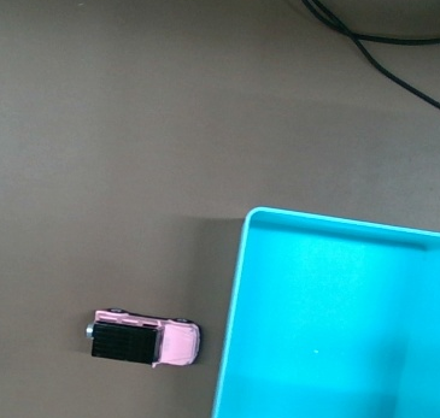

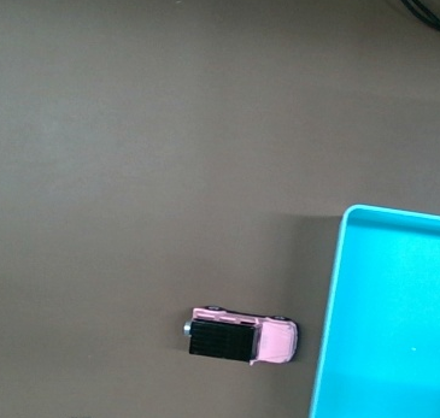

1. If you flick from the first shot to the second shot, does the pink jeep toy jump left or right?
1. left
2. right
2.
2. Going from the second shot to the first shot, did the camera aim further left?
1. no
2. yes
1.
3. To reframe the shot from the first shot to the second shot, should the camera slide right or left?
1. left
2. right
1.
